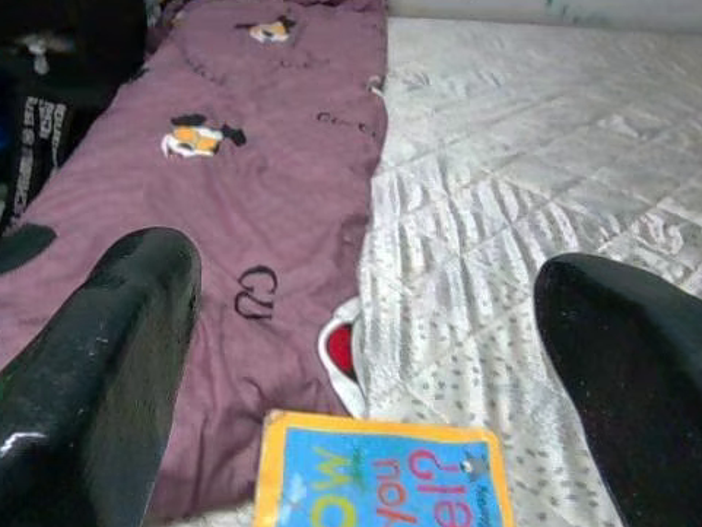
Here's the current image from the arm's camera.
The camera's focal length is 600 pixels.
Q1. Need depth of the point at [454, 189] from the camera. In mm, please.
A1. That's 781 mm.

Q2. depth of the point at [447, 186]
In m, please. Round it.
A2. 0.79 m.

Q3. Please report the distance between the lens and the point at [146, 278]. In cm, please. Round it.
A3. It's 8 cm away.

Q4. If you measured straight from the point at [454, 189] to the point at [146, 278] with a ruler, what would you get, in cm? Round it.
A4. My estimate is 73 cm.

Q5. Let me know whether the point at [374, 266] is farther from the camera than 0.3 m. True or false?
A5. True.

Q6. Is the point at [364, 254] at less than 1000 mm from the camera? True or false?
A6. True.

